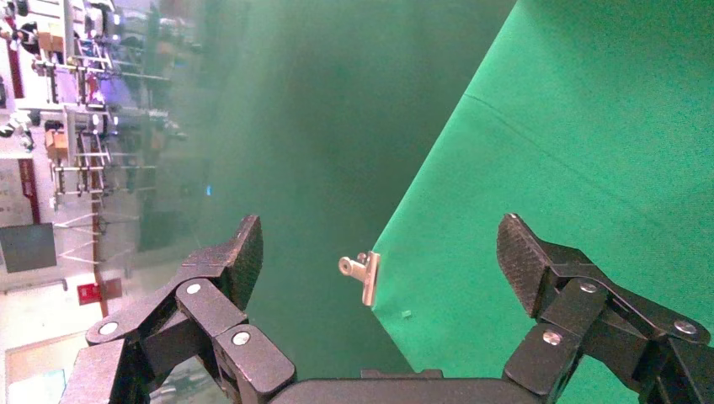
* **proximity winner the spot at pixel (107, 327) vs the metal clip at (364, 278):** spot at pixel (107, 327)
